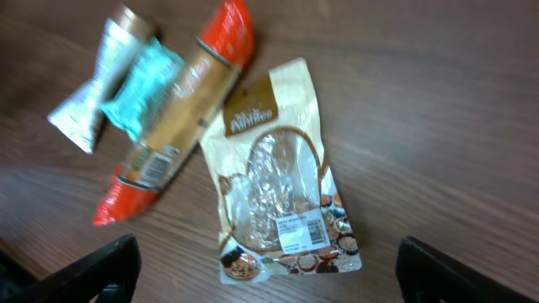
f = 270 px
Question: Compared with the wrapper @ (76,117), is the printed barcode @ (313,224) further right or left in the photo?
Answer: Right.

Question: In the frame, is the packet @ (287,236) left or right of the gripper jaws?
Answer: Right.

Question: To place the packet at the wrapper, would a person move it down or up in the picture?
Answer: Up.

